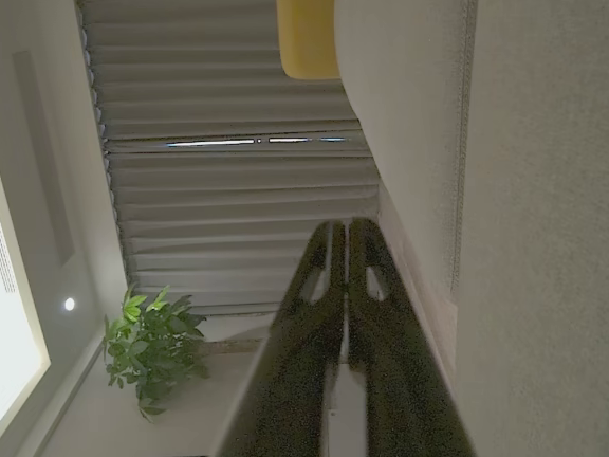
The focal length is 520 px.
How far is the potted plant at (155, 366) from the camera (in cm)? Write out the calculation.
Actual size ≈ 75.0 cm
Opposite edges: (151, 298), (158, 414)
Size in the image = √((158 - 151)² + (414 - 298)²) = 116 px
Depth = focal length · actual size / size in the image = 520 · 75.0 / 116 = 336.2 cm
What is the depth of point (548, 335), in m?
0.250
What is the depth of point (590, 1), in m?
0.209
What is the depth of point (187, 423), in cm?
324.1
